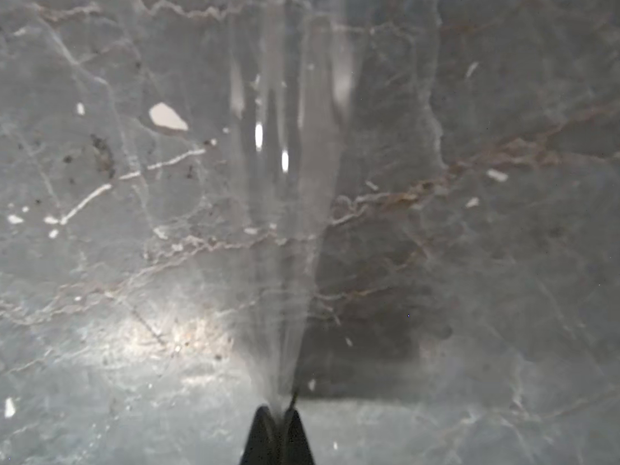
Compute the depth of the surface at x=297, y=109 in camera coordinates. Measure in centimeters. Looks like 8.3 cm.
How far does the camera sit from the surface at x=52, y=455, in centimeters? It's 12.0 cm away.
How far does the surface at x=504, y=418 lie from the point of view of this shot, in centimeters? The surface at x=504, y=418 sits about 10.6 cm away.
